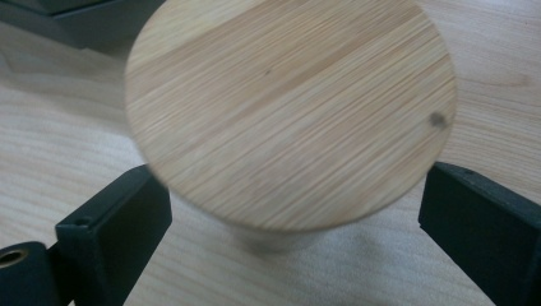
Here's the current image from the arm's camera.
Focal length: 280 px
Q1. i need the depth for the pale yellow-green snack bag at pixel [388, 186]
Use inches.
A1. Not in this picture

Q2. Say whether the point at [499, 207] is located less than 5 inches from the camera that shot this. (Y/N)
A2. Y

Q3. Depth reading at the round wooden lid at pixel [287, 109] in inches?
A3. 2.2 inches

